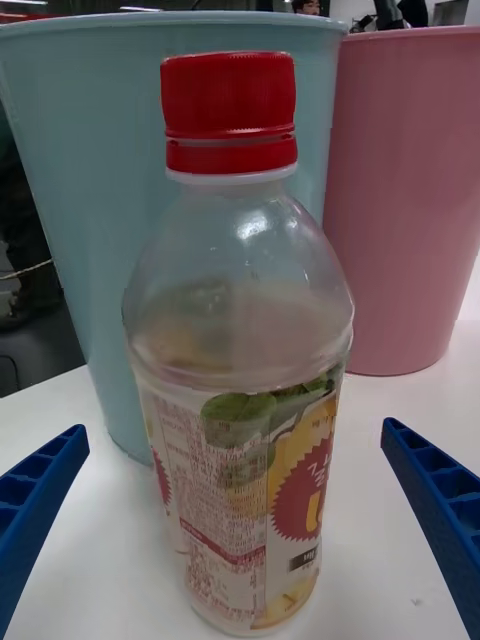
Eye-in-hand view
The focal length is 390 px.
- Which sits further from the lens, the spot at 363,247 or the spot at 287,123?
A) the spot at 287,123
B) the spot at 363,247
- B
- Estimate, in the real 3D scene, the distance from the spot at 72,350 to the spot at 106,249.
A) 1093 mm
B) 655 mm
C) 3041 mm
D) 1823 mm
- D
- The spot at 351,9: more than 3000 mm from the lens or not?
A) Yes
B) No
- A
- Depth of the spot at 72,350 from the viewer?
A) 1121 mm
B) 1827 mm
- B
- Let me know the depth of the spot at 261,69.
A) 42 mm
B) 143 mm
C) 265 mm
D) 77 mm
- D
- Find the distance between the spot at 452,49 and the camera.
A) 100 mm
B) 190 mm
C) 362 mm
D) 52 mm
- B
